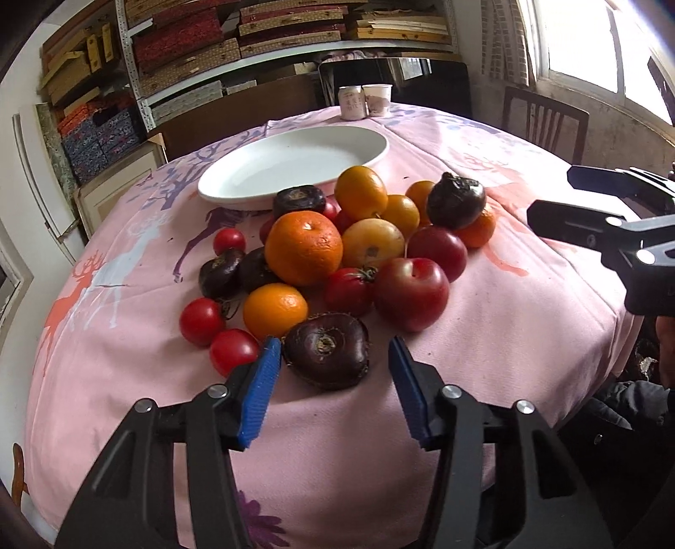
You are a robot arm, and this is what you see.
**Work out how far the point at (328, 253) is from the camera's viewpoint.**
approx. 14.8 centimetres

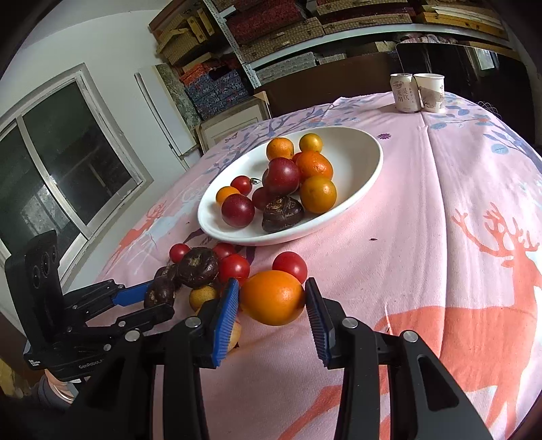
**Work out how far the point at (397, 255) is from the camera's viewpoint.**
approx. 14.4 centimetres

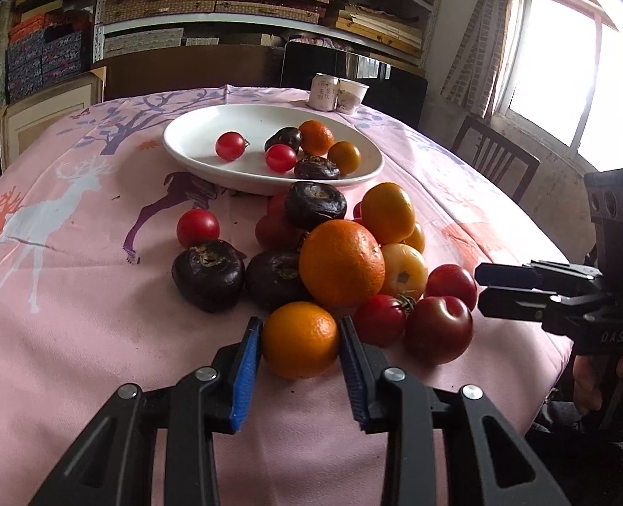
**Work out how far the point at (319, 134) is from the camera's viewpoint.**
approx. 28.1 centimetres

